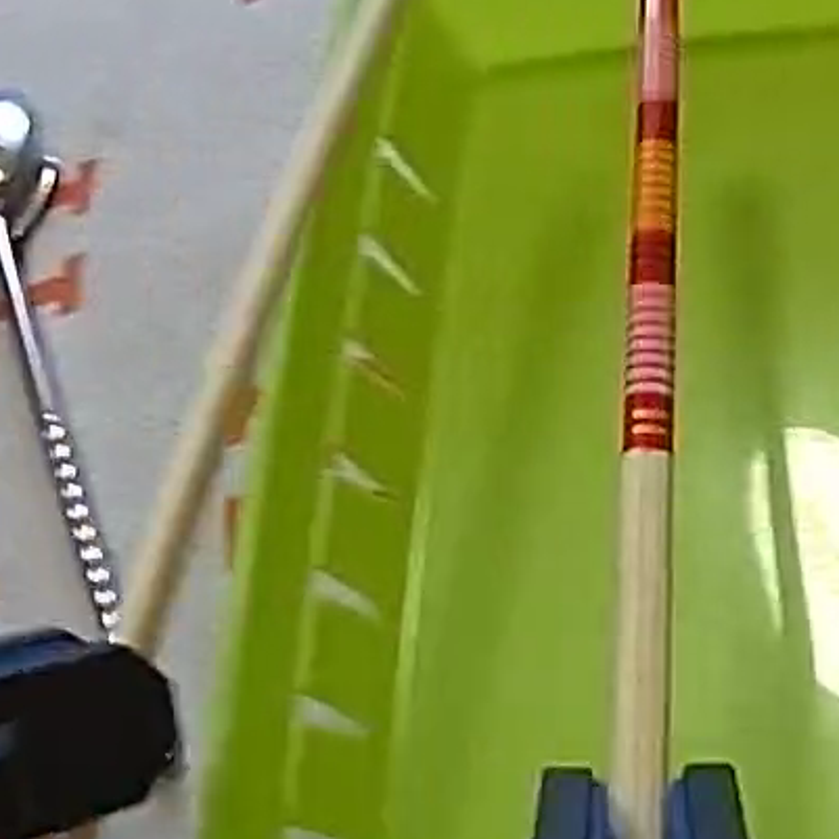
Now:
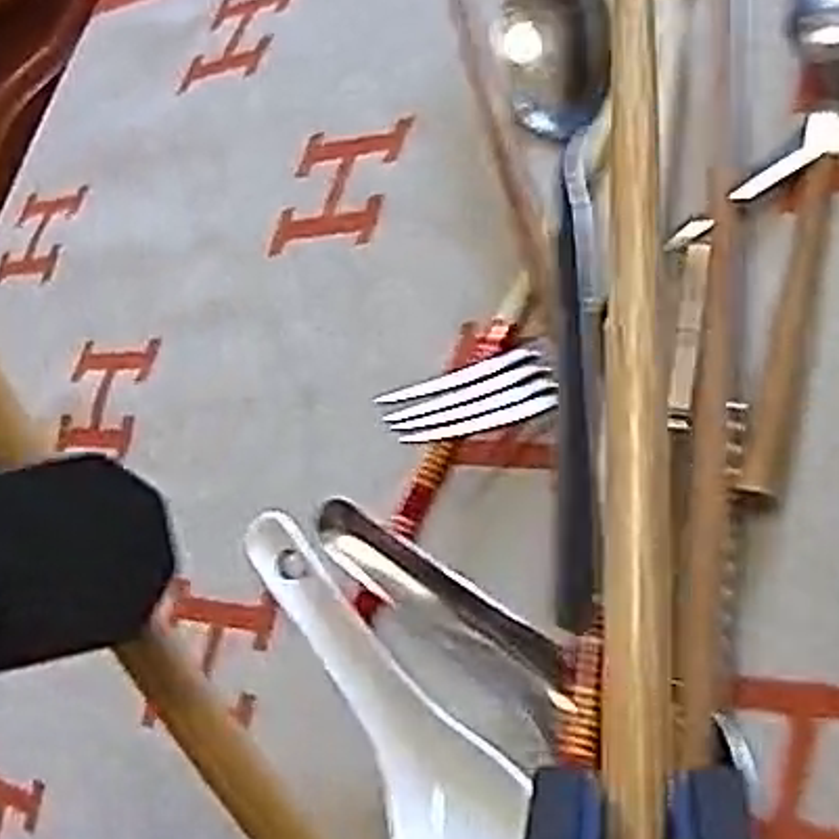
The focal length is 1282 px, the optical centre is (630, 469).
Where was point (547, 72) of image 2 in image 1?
out of view
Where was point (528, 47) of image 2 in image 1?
out of view
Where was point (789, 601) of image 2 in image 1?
out of view
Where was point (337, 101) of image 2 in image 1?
out of view
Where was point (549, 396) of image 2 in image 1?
out of view
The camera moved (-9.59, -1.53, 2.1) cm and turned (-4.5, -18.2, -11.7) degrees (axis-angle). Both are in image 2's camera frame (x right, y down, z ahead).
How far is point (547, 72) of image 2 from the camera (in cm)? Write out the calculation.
Match in image 1: out of view, so can't triangulate
Depth: about 33.0 cm
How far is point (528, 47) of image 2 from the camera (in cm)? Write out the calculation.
Match in image 1: out of view, so can't triangulate
Depth: about 34.0 cm
